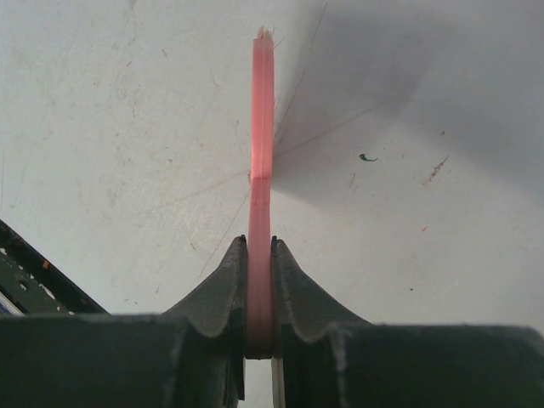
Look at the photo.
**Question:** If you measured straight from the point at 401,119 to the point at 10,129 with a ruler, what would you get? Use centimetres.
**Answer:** 38.1 centimetres.

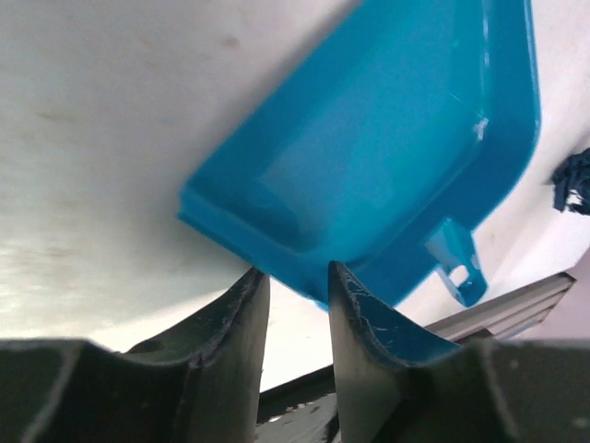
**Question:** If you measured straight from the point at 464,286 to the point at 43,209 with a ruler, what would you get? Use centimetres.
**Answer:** 19.5 centimetres.

